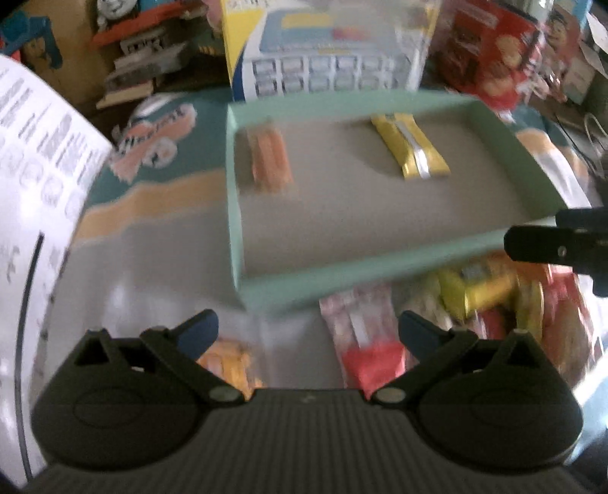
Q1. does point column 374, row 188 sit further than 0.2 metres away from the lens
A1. Yes.

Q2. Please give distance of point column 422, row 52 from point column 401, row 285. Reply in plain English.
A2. A straight line from point column 422, row 52 to point column 401, row 285 would be 0.373 metres long.

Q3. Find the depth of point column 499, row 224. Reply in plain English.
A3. The distance between the lens and point column 499, row 224 is 0.284 metres.

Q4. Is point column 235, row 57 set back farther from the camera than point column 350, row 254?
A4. Yes.

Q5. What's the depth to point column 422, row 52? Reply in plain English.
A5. The estimated depth of point column 422, row 52 from the camera is 0.347 metres.

